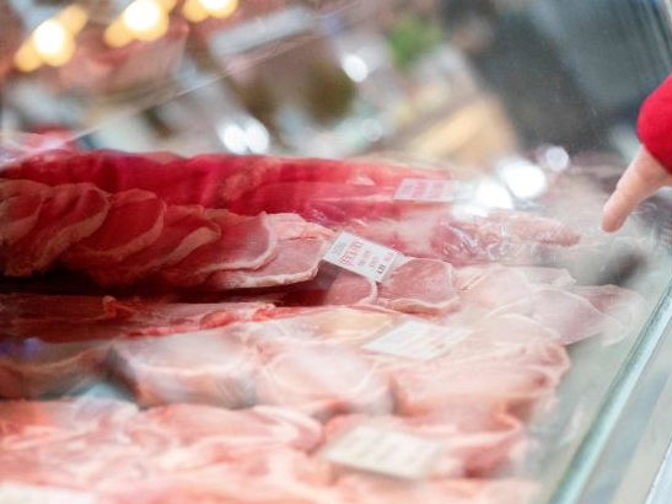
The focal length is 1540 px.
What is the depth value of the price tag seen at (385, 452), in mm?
958

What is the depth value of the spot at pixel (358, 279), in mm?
1211

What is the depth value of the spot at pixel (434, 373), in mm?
1041

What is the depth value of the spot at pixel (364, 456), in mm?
958

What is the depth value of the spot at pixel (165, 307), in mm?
1178

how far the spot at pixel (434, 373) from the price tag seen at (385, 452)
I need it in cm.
10.0

